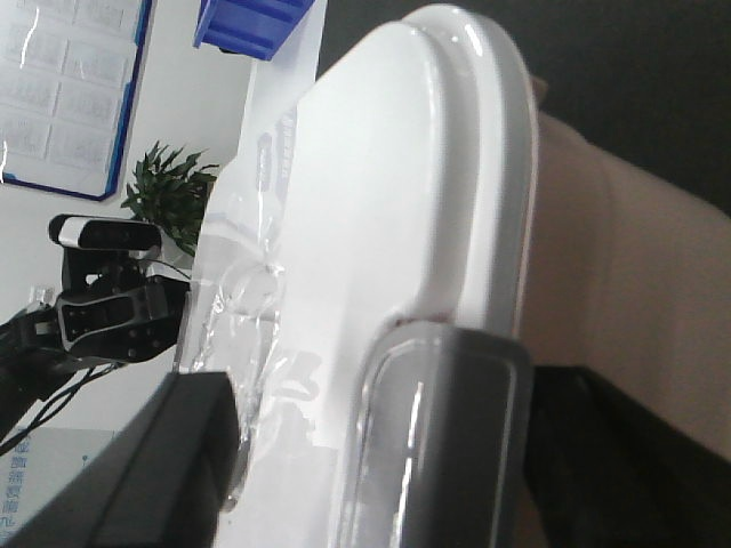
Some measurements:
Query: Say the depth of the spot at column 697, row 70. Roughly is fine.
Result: 22 cm.
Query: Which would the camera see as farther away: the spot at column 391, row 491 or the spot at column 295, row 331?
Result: The spot at column 295, row 331.
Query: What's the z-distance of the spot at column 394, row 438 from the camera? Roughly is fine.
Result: 9 cm.
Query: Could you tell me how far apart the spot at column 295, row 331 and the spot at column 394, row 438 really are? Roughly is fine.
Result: 6 cm.
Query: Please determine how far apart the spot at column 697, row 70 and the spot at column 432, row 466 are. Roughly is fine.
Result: 21 cm.
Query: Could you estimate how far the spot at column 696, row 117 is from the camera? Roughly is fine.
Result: 22 cm.
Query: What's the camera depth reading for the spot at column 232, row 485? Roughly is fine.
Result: 17 cm.
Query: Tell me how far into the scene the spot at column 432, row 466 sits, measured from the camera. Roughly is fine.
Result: 8 cm.
